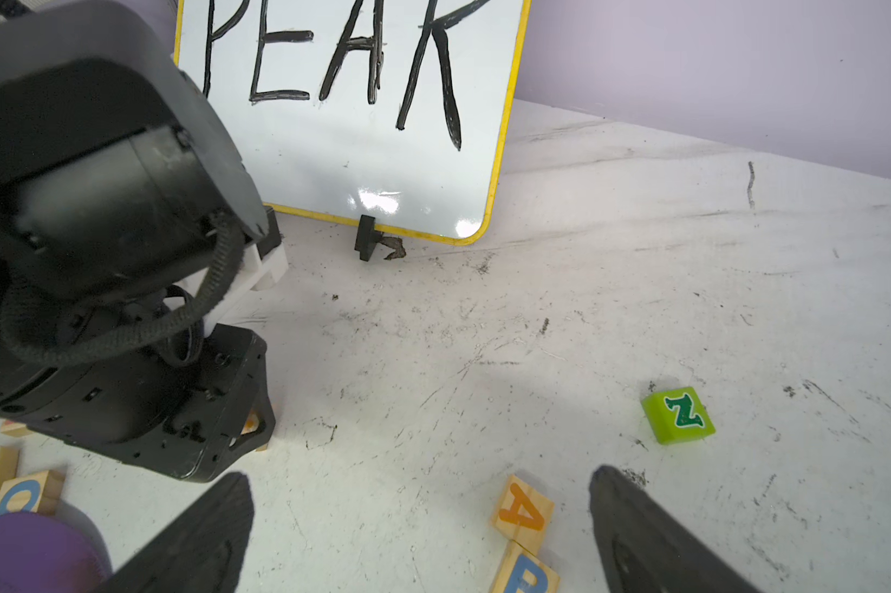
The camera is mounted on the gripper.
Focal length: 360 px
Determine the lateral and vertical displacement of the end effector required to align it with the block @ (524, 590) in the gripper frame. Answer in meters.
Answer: Right by 0.060 meters, then down by 0.145 meters.
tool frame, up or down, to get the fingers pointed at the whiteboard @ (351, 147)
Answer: Up.
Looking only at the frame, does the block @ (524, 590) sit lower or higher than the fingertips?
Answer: Lower.
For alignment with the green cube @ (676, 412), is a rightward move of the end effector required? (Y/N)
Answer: Y.
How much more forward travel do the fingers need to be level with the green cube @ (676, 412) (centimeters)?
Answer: 12.0 centimeters.
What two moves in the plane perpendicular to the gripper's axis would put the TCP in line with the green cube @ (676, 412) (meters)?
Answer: Right by 0.173 meters, then down by 0.094 meters.
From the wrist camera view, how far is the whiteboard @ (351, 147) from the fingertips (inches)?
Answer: 11.7 inches.
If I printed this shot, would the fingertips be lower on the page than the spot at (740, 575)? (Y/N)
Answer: N.
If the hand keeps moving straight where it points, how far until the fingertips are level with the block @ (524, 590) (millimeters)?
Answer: 47 millimeters.
